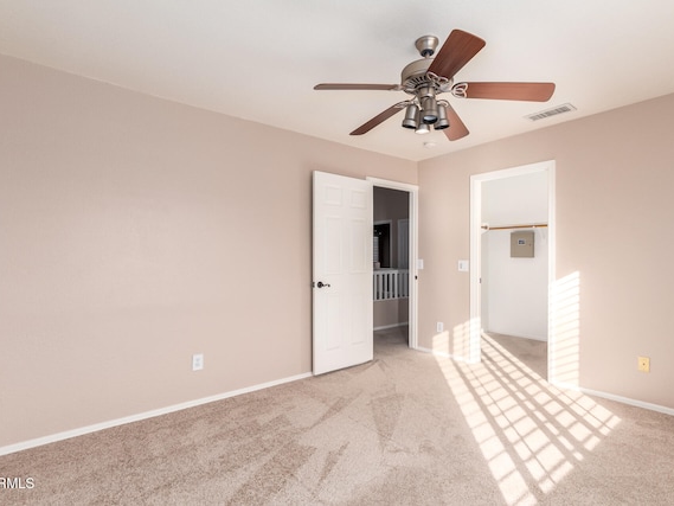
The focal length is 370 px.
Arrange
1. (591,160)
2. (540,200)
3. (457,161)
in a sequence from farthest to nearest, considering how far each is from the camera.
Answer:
1. (540,200)
2. (457,161)
3. (591,160)

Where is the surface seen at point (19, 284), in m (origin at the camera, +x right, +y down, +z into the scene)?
(-2.00, 0.20, 2.31)

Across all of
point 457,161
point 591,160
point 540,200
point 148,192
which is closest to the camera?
point 148,192

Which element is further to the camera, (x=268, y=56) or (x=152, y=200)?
(x=152, y=200)

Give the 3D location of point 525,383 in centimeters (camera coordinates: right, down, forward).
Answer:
(179, 124, 360)

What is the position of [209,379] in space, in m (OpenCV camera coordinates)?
(-1.08, 1.07, 3.11)

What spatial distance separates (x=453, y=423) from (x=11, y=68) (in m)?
3.78

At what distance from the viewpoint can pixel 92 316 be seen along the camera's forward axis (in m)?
2.56

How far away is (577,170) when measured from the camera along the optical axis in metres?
3.42

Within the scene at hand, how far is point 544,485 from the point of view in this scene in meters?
2.02

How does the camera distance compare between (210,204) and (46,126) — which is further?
(210,204)

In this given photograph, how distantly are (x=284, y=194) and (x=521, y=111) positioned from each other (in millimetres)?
2218

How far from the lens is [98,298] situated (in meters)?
2.59

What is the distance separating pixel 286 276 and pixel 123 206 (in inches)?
59.5

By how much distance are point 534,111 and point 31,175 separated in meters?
3.83

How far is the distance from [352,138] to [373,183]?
0.64 meters

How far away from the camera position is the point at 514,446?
242 cm

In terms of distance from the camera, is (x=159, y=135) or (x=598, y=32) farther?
(x=159, y=135)

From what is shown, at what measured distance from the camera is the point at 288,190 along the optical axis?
364 centimetres

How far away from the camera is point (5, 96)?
2.27 m

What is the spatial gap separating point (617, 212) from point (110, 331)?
162 inches

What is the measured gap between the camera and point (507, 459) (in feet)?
7.44

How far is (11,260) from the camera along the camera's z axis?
90.0 inches
